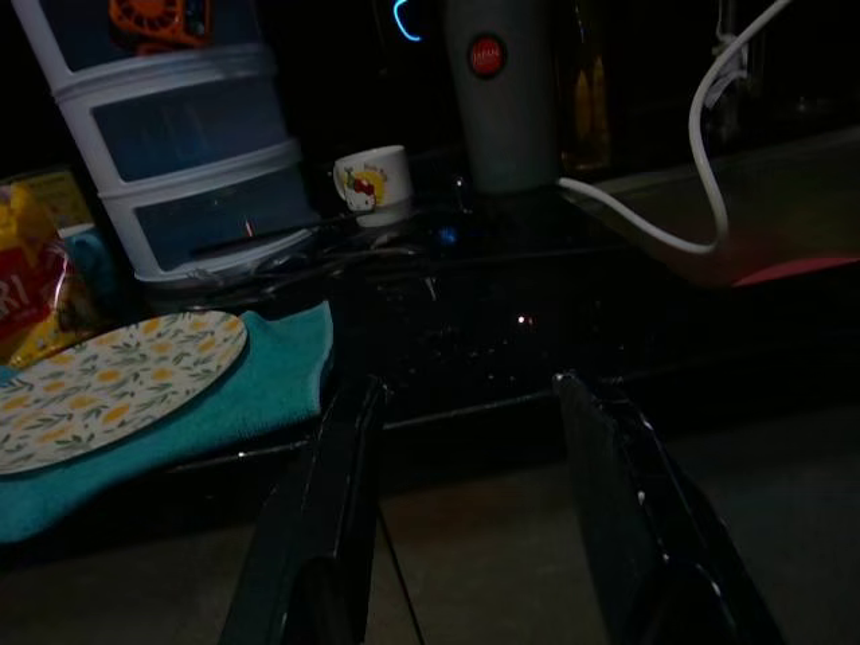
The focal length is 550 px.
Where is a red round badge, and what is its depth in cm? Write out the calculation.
Location: (488, 50)
Edge pixels: (469, 56), (504, 56)
Span in pixels = 504 − 469 = 35 px
Actual span ≈ 4.0 cm
Distance from the camera = focal length × actual span ÷ span in pixels = 550 × 4.0 ÷ 35 = 62.9 cm
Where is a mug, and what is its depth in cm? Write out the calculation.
Location: (371, 178)
Edge pixels: (339, 194), (410, 181)
Span in pixels = √((410 − 339)² + (194 − 181)²) = 72 px
Actual span ≈ 9.0 cm
Distance from the camera = focal length × actual span ÷ span in pixels = 550 × 9.0 ÷ 72 = 68.8 cm
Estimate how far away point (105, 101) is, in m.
0.531
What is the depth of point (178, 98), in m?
0.595
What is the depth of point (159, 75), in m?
0.527
